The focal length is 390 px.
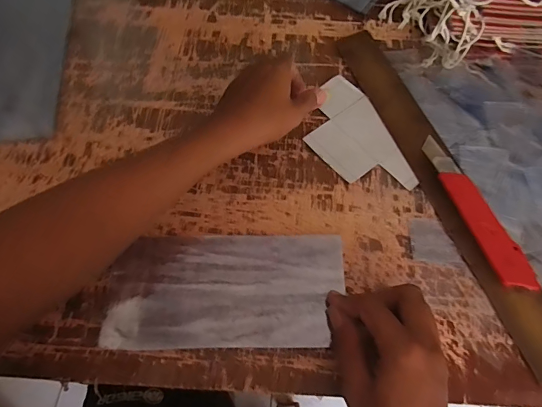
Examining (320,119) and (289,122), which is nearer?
(289,122)

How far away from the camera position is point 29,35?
1.669ft

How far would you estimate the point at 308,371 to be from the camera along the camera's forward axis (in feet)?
1.122

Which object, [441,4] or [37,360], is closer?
[37,360]

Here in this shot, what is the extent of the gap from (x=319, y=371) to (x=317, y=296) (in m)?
0.065

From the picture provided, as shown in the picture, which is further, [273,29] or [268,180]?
[273,29]

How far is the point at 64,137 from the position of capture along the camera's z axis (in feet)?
1.462

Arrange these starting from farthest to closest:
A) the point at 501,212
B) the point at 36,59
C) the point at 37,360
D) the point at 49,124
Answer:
the point at 36,59 > the point at 49,124 > the point at 501,212 > the point at 37,360

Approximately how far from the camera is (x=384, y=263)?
1.249ft

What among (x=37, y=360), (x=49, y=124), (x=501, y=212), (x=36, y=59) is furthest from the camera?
(x=36, y=59)

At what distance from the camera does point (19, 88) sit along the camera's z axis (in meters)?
0.467

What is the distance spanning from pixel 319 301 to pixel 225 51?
34.5cm

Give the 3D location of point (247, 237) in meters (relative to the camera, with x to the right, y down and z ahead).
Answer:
(-0.023, 0.035, 0.394)

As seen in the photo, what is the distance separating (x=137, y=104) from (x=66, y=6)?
206 millimetres

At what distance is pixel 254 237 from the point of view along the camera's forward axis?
39.3 centimetres

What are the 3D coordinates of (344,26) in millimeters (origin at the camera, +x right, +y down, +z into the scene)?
(102, -246, 538)

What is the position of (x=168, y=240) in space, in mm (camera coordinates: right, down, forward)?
(-100, 37, 386)

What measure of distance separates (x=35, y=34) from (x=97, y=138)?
190 mm

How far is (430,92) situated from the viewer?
1.562ft

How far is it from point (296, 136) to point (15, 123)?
31.8cm

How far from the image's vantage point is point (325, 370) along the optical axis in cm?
34.1

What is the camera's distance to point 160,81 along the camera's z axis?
49.1 centimetres

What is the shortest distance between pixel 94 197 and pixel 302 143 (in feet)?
0.763
